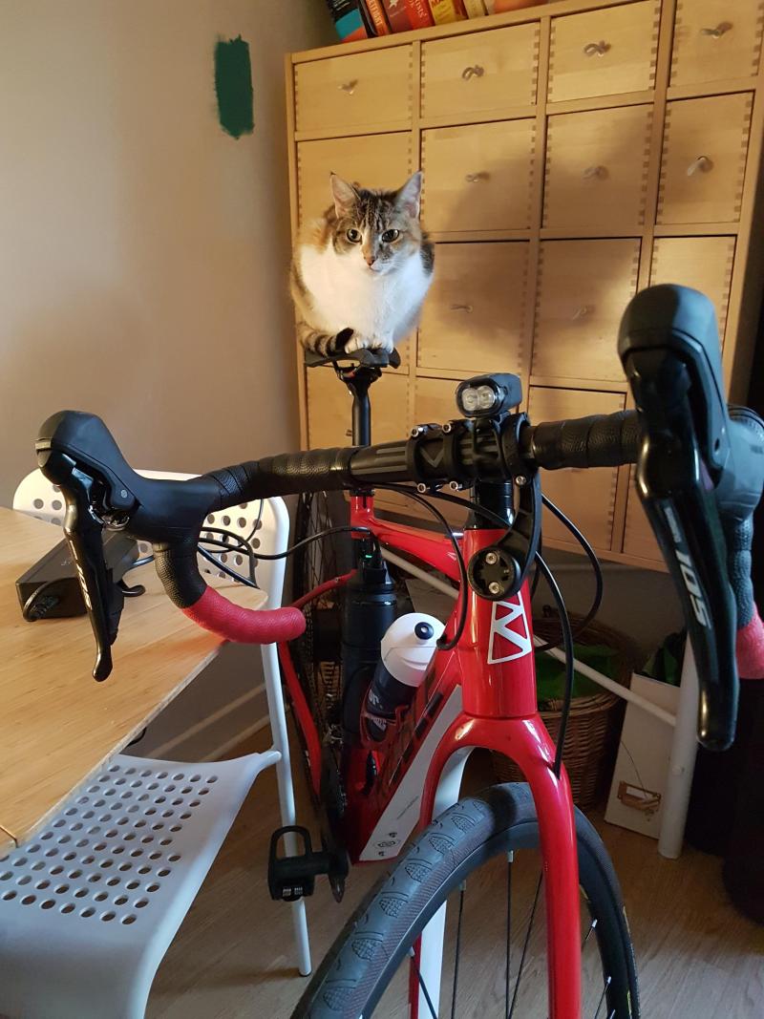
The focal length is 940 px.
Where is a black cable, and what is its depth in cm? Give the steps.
Pixel: (568, 659)
Opposite edges: (540, 556), (559, 777)
Apparent size = √((559 - 540)² + (777 - 556)²) = 222 px
True size ≈ 15.8 cm
Distance from the camera = focal length × true size / apparent size = 940 × 15.8 / 222 = 66.9 cm
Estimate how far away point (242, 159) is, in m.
1.499
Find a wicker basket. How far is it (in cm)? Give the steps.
Pixel: (583, 719)
Opposite edges: (574, 801), (602, 624)
Apparent size = √((602 - 574)² + (801 - 624)²) = 179 px
True size ≈ 27.8 cm
Distance from the camera = focal length × true size / apparent size = 940 × 27.8 / 179 = 146.0 cm
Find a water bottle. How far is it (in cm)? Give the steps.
Pixel: (399, 669)
Opposite edges: (369, 740), (424, 613)
Apparent size = √((424 - 369)² + (740 - 613)²) = 138 px
True size ≈ 14.1 cm
Distance from the camera = focal length × true size / apparent size = 940 × 14.1 / 138 = 96.0 cm
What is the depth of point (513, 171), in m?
1.256
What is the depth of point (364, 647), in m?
1.136
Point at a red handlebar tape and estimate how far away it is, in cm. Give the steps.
Pixel: (244, 621)
Opposite edges: (181, 609), (304, 631)
Apparent size = √((304 - 181)² + (631 - 609)²) = 125 px
True size ≈ 9.7 cm
Distance from the camera = focal length × true size / apparent size = 940 × 9.7 / 125 = 72.9 cm
